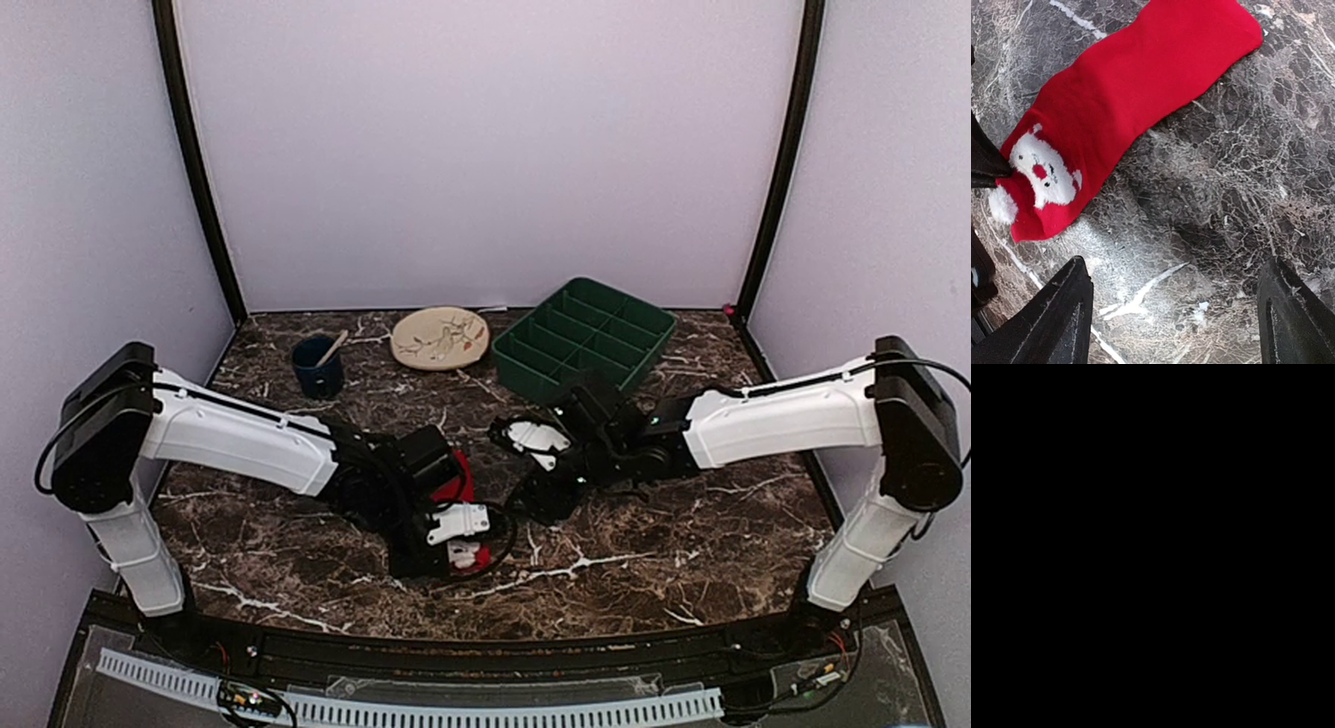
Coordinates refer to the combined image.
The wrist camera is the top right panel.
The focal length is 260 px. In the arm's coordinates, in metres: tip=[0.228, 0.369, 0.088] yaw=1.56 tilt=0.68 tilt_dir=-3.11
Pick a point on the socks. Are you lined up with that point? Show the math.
Socks: at (1136, 91)
Going straight down, the gripper lands at: (1181, 241)
Offset right in the image ≈ -0.028 m
Offset up in the image ≈ 0.093 m
Image right, in the arm's axes = (cos(yaw), sin(yaw)) = (cos(1.56), sin(1.56)) = (0.011, 1.000)
Image up, in the arm's axes = (-sin(yaw), cos(yaw)) = (-1.000, 0.011)
Move = offset right × image right + offset up × image up = -0.028 × (0.011, 1.000) + 0.093 × (-1.000, 0.011) = (-0.093, -0.027) m
New position = tip + move = (0.228, 0.369) + (-0.093, -0.027) = (0.135, 0.342) m
Length of the move = √((-0.093)² + (-0.027)²) = 0.097 m
Lined up (within 0.02 m)? 0.097 ≥ 0.02, so no
